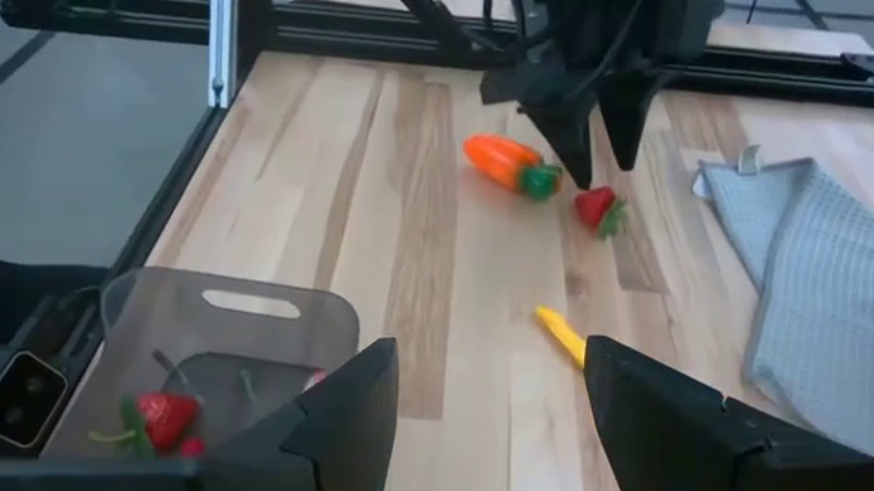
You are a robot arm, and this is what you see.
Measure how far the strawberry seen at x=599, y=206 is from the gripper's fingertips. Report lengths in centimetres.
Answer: 32.0 centimeters
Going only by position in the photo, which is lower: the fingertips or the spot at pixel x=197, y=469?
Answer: the spot at pixel x=197, y=469
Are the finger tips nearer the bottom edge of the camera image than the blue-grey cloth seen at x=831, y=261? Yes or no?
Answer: yes
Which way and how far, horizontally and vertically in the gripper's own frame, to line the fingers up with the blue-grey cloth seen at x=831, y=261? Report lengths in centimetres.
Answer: right: 31.1 centimeters, down: 7.8 centimeters
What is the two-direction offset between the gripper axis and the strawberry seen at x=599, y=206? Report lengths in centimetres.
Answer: right: 11.5 centimeters, down: 3.5 centimeters
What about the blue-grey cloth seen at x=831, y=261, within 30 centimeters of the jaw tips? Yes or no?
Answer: no
